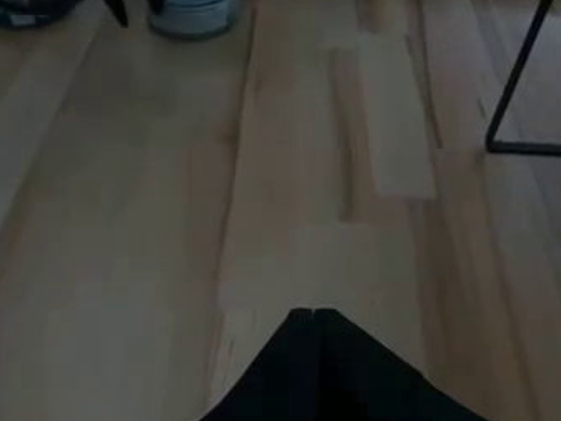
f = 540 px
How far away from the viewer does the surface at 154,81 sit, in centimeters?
43 centimeters

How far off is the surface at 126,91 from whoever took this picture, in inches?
17 inches

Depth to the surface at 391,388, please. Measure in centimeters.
7 centimeters

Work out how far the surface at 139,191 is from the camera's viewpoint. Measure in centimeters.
35 centimeters

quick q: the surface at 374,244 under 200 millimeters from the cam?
nope

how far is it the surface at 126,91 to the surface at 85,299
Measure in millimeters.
193 millimeters

